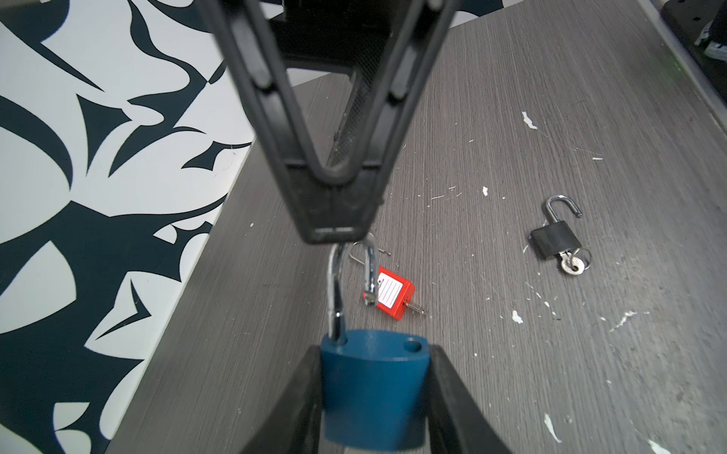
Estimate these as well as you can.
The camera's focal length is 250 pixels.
Now find how far the black padlock seen at (553, 237) is from the blue padlock seen at (372, 393). Reply in plain English.
About 9.4 inches apart.
How far does the table seen at (512, 118) sit from the point at (159, 36)? Reply in plain English.
Around 25.7 inches.
From where this photo was taken, how far away is the blue padlock seen at (372, 393)? Reply in plain English.
Approximately 3.3 inches.
How far back from the lens is the black padlock seen at (553, 237)? Reply in plain English.
About 9.6 inches from the camera.
